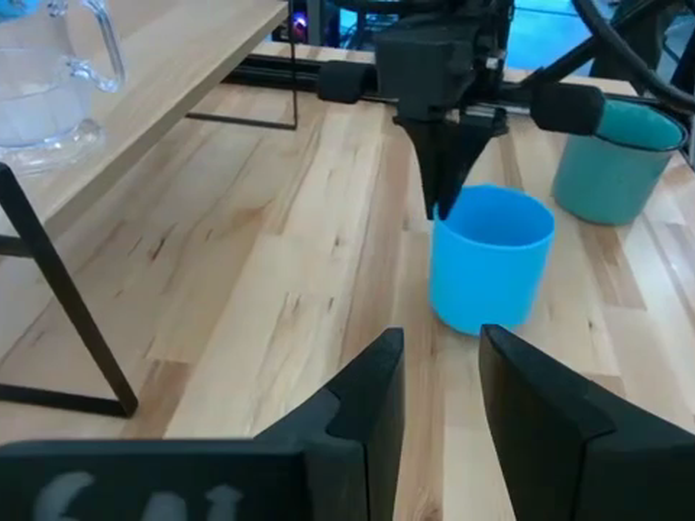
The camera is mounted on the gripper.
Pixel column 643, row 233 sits 18.1 inches from the camera.
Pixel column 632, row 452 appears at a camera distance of 1.8 inches.
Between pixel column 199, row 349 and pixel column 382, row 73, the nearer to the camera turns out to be pixel column 382, row 73.
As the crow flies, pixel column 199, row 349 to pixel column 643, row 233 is 17.3 inches.
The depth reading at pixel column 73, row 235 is 17.4 inches.
